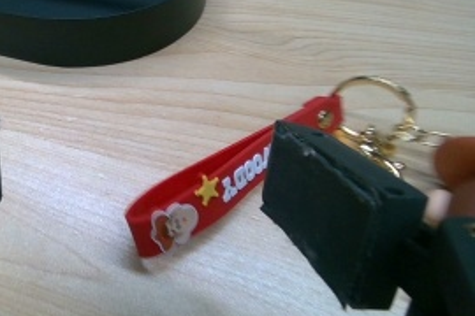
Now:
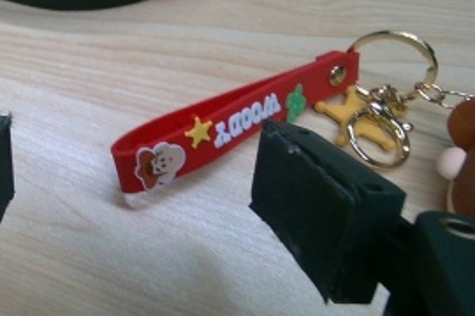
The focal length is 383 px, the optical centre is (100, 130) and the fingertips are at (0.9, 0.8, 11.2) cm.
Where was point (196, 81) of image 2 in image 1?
[197, 131]
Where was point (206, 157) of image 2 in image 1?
[217, 213]
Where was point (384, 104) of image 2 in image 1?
[374, 145]
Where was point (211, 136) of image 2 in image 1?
[219, 191]
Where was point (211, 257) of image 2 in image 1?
[219, 303]
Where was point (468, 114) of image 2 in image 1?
[454, 154]
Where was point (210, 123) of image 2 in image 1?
[216, 180]
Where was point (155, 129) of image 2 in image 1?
[166, 190]
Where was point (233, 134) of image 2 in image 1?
[238, 187]
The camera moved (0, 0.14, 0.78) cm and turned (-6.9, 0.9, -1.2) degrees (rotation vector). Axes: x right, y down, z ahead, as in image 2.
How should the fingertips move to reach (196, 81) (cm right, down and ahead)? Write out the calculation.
Match in image 1: (197, 131)
Lens distortion: small
Corrected for the turn = (197, 131) rotated by (6.9, -0.9, 1.2) degrees = (192, 87)
Shift in y = 87 - 81 = 6 px, too small to triangulate
Estimated depth ≈ 16.2 cm
Right of the camera = (x - centre x) × depth / focal length = (196 - 100) × 16.2 / 383 = 4.1 cm
Down from the camera = (y - centre y) × depth / focal length = (81 - 130) × 16.2 / 383 = -2.1 cm
From the fingertips = (right, down, depth) - fingertips = (4.1, -2.1, 16.2) - (0.9, 0.8, 11.2) = (3.2, -2.9, 5.0) cm
Between the fingers? no
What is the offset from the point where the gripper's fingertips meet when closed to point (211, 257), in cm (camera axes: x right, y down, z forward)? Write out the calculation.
Match in image 1: (219, 303)
Lens distortion: small
Corrected for the turn = (219, 303) rotated by (6.9, -0.9, 1.2) degrees = (204, 252)
Shift in x = 204 - 211 = -7 px, too small to triangulate
Estimated depth ≈ 12.1 cm
Right of the camera = (x - centre x) × depth / focal length = (211 - 100) × 12.1 / 383 = 3.5 cm
Down from the camera = (y - centre y) × depth / focal length = (257 - 130) × 12.1 / 383 = 4.0 cm
From the fingertips = (right, down, depth) - fingertips = (3.5, 4.0, 12.1) - (0.9, 0.8, 11.2) = (2.6, 3.2, 0.9) cm
Between the fingers? no
